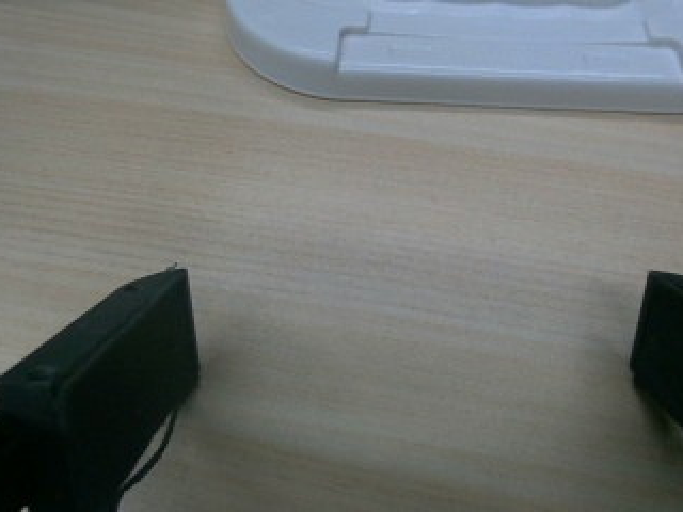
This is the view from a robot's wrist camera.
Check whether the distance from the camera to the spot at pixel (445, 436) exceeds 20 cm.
nope
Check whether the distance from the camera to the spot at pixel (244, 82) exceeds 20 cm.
nope
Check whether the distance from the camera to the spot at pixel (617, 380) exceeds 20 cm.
nope
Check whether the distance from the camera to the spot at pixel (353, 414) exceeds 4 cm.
yep
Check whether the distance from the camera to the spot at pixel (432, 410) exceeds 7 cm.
yep
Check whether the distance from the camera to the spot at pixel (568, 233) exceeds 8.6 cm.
yep
